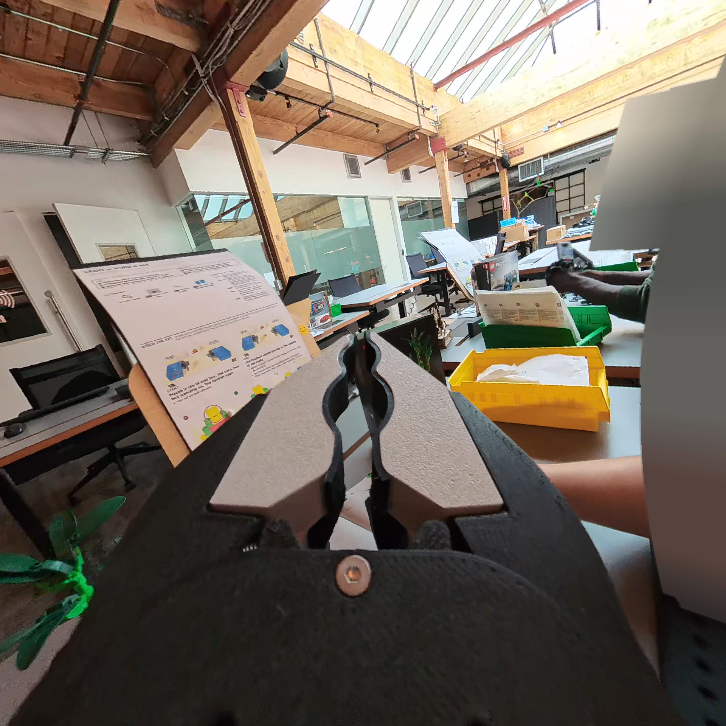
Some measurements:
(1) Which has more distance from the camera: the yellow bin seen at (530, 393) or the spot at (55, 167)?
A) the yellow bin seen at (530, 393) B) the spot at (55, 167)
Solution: B)
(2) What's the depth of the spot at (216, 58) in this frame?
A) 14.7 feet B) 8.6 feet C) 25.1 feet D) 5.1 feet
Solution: B)
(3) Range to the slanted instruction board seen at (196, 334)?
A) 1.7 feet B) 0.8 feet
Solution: A)
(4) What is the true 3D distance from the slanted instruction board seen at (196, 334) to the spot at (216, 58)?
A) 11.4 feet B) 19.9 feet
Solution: A)
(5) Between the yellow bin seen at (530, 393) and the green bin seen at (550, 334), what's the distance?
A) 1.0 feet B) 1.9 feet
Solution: A)
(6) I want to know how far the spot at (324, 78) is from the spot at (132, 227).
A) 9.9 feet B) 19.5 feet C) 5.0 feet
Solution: A)
